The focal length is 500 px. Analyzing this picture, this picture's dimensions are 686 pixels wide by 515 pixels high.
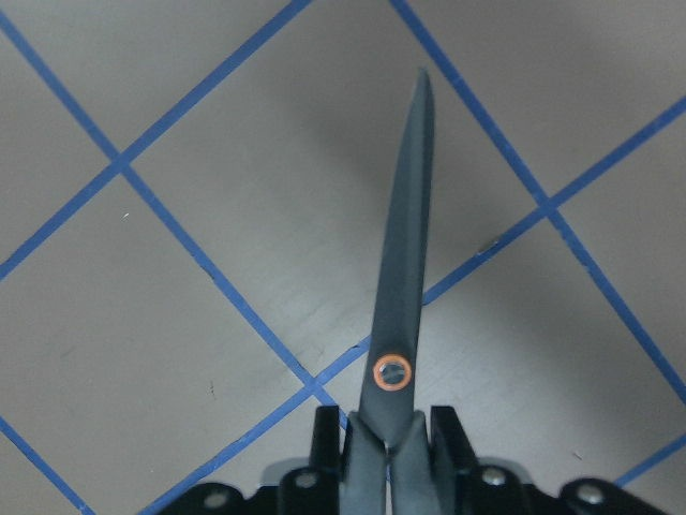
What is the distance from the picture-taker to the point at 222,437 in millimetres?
432

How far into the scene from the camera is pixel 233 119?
384mm

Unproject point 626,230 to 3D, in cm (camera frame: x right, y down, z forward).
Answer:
(22.0, -2.1, 39.1)

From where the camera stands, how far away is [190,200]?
0.40m

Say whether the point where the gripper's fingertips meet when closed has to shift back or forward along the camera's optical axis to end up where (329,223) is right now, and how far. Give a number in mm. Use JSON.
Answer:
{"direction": "forward", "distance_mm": 236}

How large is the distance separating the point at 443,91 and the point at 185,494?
339 millimetres

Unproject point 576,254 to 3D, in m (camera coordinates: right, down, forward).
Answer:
(0.182, -0.001, 0.396)

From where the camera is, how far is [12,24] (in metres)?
0.38

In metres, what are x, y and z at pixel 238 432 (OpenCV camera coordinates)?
(-0.095, 0.153, 0.431)

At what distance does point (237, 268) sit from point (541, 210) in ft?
0.81

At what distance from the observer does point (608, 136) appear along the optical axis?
379 mm

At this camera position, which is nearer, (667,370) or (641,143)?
(641,143)

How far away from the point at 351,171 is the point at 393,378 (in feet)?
0.88

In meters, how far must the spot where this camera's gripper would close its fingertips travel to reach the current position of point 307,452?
0.30

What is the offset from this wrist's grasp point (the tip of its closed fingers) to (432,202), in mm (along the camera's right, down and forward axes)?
(55, -101, 231)

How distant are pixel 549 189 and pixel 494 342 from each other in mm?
131

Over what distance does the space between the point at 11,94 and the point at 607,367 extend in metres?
0.53

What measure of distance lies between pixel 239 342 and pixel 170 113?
0.630 ft

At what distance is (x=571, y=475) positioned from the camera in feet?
1.41

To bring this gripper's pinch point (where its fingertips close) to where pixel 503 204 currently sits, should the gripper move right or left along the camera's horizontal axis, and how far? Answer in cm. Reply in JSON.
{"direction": "right", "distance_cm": 11.1}

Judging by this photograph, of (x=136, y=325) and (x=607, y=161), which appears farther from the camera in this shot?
(x=136, y=325)

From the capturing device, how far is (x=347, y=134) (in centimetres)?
38.4

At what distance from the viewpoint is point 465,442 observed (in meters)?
0.13

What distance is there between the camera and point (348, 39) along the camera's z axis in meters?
0.37
